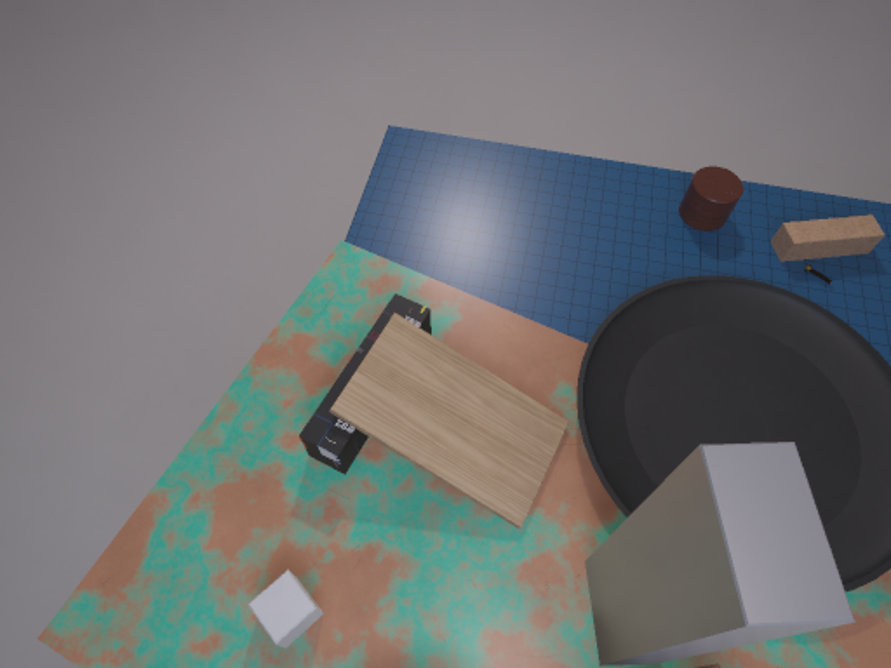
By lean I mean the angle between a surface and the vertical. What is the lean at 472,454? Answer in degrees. 73
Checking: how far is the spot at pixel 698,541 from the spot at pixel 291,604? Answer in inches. 10.3
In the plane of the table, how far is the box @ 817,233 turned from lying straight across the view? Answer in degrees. 7
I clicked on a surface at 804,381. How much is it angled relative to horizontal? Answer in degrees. 0
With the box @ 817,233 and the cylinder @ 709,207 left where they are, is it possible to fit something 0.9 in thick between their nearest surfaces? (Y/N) Y
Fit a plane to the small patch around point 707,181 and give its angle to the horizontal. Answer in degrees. 0
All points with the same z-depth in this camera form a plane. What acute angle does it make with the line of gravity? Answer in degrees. 59
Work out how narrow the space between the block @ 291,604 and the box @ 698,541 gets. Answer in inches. 7.1
